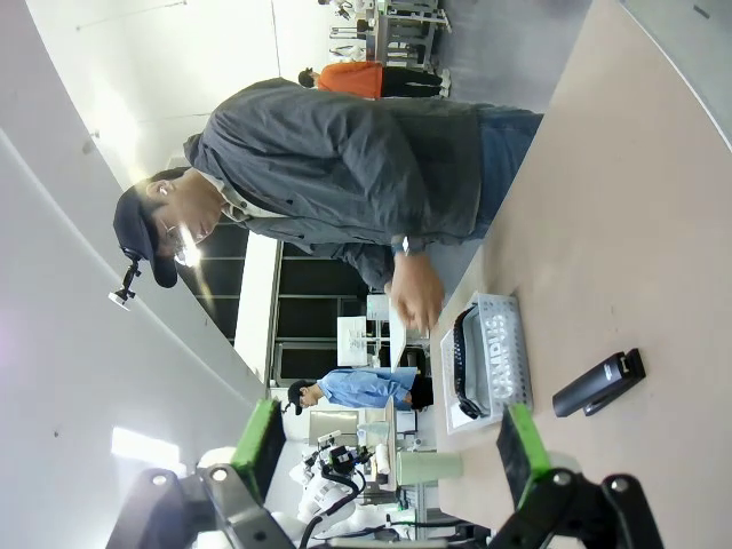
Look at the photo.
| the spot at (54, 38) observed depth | 219.8 cm |
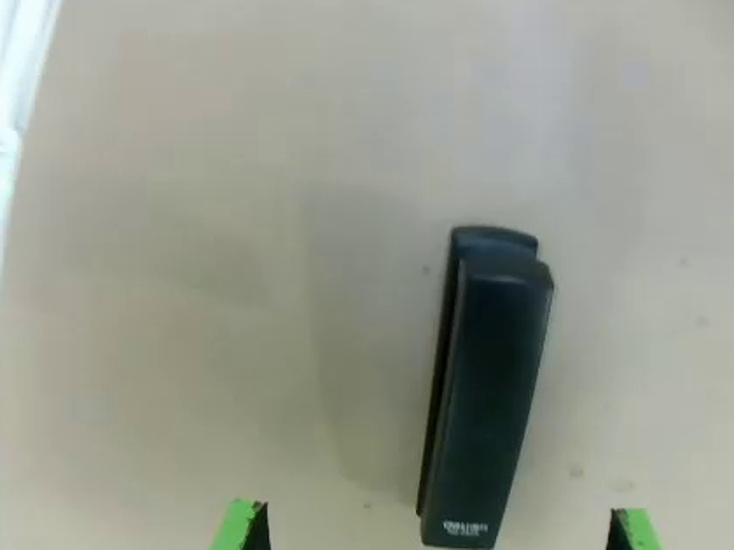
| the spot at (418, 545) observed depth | 25.4 cm |
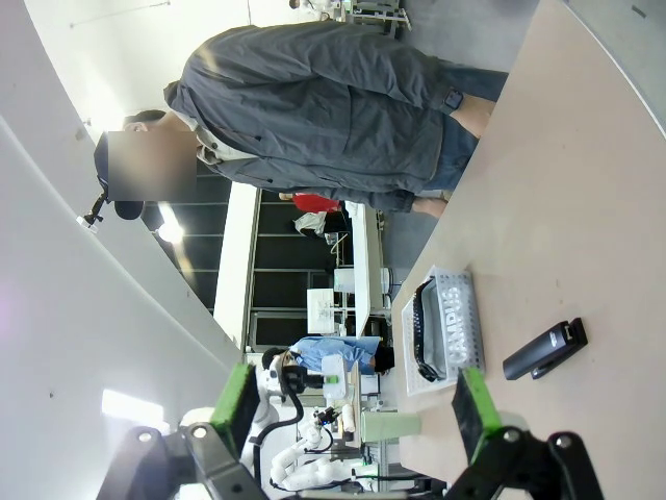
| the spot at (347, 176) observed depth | 84.5 cm |
